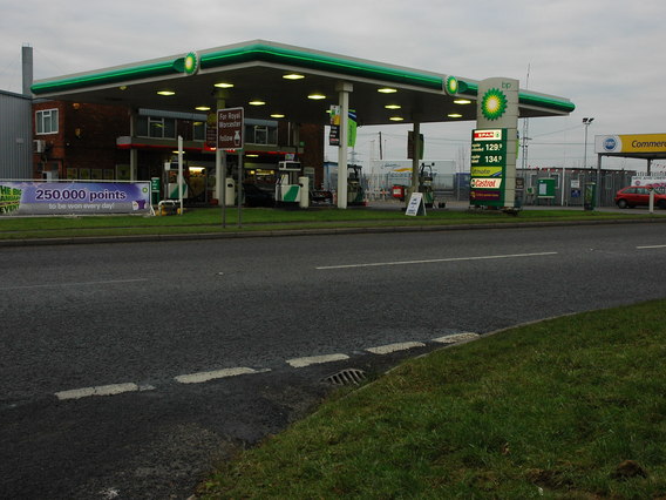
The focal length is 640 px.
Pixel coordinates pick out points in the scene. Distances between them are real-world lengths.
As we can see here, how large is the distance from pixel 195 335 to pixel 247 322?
696 millimetres

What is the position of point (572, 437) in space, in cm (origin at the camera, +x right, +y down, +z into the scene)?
(116, 90, 307)

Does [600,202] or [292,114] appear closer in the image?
[292,114]

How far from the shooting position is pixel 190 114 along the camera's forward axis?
39.2m

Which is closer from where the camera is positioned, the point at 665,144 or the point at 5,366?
the point at 5,366

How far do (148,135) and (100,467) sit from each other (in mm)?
36000

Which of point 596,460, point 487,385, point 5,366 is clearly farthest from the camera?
point 5,366

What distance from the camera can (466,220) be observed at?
21.7 metres

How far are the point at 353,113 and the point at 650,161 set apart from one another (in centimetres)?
3340

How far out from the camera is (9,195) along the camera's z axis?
66.3ft

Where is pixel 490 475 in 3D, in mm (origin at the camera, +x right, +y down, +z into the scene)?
(684, 978, 2755)

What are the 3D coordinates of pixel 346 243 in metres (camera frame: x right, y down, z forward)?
(0.31, -0.15, 14.69)

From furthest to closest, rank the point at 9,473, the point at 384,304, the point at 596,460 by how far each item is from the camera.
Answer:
the point at 384,304, the point at 9,473, the point at 596,460

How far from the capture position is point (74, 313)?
6.94 m

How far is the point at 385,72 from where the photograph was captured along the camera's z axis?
2536 cm

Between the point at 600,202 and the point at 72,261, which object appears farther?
the point at 600,202

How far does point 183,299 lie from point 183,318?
1.00 metres

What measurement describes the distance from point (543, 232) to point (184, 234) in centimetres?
997

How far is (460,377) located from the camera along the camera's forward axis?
4384 millimetres

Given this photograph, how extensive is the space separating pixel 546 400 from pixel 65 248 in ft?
40.3

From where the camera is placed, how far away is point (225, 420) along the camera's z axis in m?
4.12

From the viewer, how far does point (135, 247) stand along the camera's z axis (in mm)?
13798

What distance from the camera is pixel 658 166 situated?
51.9 meters
